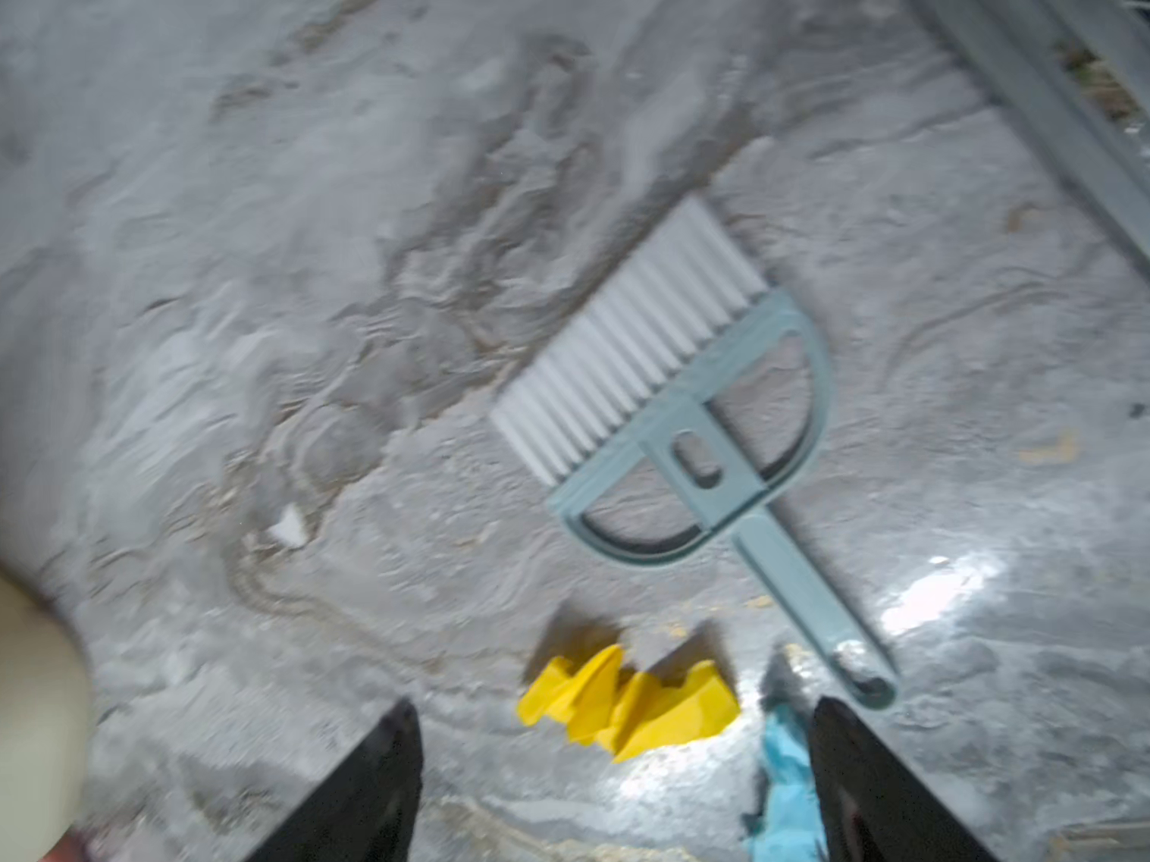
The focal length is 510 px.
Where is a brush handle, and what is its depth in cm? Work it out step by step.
Position in the image: (823, 617)
Opposite edges: (743, 516), (891, 701)
Size in the image = √((891 - 743)² + (701 - 516)²) = 237 px
Real size ≈ 8.0 cm
Depth = focal length · real size / size in the image = 510 · 8.0 / 237 = 17.2 cm
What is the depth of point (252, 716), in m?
0.274
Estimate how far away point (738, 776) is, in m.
0.200
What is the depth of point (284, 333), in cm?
21.9
